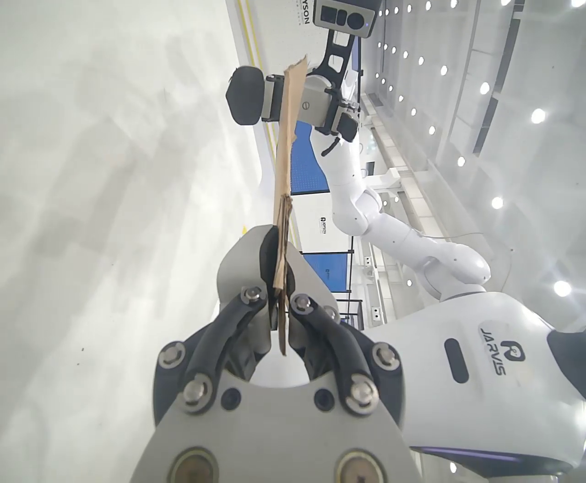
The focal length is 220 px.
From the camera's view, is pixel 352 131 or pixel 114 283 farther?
pixel 352 131

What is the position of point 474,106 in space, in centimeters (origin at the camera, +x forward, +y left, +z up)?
(379.3, -364.3, 260.3)

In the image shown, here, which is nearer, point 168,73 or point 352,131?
point 352,131

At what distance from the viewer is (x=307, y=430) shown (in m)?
0.05

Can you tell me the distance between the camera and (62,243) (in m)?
0.16

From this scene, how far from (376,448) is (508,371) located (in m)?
0.41

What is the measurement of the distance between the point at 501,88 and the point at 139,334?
18.211ft

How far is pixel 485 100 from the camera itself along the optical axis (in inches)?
139.30

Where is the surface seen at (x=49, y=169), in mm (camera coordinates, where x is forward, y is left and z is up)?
(148, 169, 56)

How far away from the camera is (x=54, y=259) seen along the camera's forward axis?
0.15 meters

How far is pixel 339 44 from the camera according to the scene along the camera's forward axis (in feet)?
0.90

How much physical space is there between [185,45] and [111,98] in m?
0.19

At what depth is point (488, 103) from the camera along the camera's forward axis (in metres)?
3.51

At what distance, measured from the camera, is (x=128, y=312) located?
21.5 centimetres

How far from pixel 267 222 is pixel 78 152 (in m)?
2.59

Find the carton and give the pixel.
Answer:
[285, 151]

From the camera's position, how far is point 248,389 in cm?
6.0

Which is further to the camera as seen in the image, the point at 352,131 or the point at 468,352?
the point at 468,352
